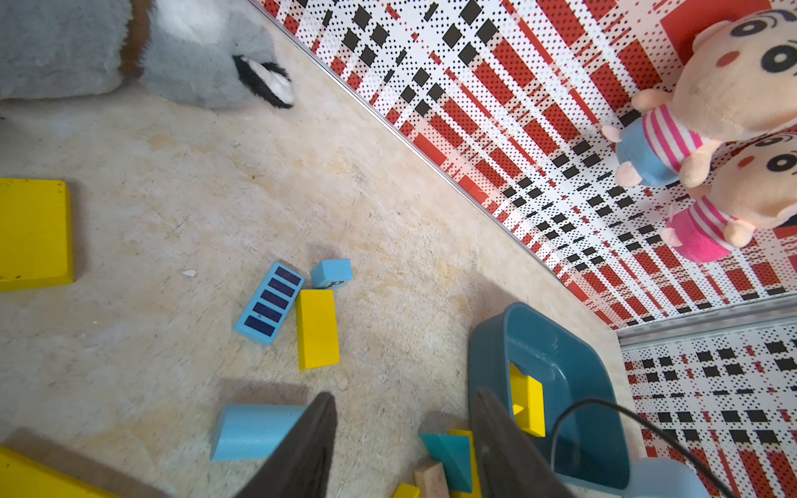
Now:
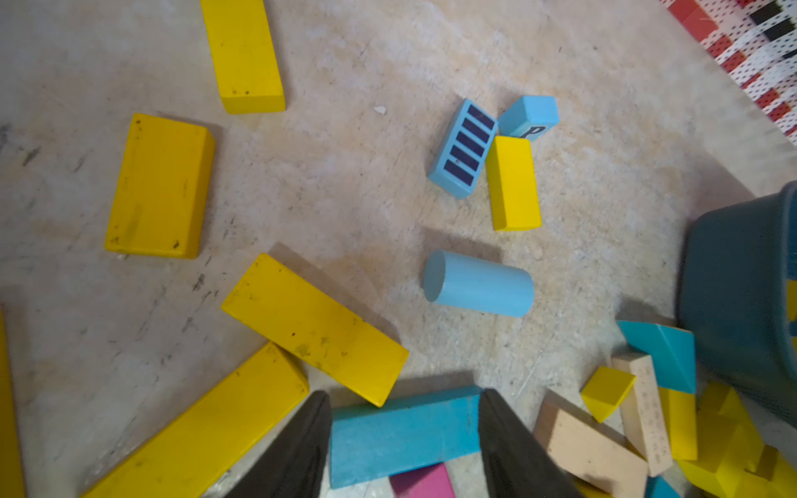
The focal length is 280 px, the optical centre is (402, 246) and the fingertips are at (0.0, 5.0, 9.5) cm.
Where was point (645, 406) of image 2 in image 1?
out of view
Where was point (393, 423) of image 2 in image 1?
out of view
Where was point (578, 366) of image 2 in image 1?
[379, 489]
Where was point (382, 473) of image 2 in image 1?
out of view
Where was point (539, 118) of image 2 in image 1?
[334, 277]
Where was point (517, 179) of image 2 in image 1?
[317, 325]
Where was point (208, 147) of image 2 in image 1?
out of view
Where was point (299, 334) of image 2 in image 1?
out of view
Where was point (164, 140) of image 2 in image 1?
out of view
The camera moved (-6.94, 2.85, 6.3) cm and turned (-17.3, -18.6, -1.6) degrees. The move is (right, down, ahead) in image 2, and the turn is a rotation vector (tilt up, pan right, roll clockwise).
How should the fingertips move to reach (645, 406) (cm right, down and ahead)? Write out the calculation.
In image 1: out of view, so can't triangulate
Depth by eye ≈ 20.3 cm
Right of the camera ≈ 17.6 cm
Down from the camera ≈ 10.9 cm
Offset = (right, down, depth) - fingertips = (17.6, 10.9, 20.3) - (0.0, 5.0, 9.5) = (17.6, 5.9, 10.8) cm
Between the fingers? no
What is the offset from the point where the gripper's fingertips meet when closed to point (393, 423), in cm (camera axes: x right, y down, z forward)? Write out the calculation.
In image 1: out of view, so can't triangulate
Depth by eye ≈ 14.3 cm
Right of the camera ≈ -0.5 cm
Down from the camera ≈ 8.5 cm
Offset = (right, down, depth) - fingertips = (-0.5, 8.5, 14.3) - (0.0, 5.0, 9.5) = (-0.5, 3.5, 4.8) cm
Between the fingers? no
